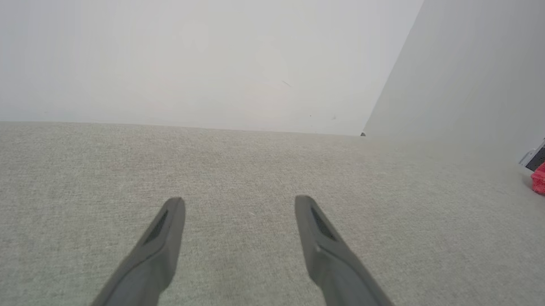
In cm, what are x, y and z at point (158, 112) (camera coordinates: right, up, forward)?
(-19.8, 6.9, 47.0)

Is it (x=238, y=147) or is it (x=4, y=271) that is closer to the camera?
(x=4, y=271)

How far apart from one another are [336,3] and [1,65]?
1.721 ft

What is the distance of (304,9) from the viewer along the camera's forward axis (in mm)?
481

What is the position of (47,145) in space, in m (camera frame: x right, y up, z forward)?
(-0.221, 0.008, 0.250)

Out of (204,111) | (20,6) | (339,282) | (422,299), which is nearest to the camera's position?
(339,282)

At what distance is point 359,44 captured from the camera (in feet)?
1.863

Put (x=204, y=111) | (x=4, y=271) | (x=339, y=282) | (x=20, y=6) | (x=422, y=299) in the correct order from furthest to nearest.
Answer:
(x=204, y=111) → (x=20, y=6) → (x=422, y=299) → (x=4, y=271) → (x=339, y=282)

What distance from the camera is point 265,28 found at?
47.1cm

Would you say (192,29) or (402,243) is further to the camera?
(192,29)

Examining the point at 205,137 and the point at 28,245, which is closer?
the point at 28,245

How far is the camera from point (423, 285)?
7.89 inches

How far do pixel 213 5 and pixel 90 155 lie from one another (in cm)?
29.2

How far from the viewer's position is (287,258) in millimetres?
190

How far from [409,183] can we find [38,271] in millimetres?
338

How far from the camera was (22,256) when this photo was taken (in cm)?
14.6

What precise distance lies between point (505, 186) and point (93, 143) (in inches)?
19.73

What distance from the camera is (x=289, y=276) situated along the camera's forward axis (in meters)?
0.179

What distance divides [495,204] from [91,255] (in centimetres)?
39.6

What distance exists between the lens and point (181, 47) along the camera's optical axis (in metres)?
0.429

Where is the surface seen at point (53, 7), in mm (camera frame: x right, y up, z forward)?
(-283, 191, 331)

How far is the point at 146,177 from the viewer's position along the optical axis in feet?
0.772

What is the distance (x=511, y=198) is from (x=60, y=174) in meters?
0.487
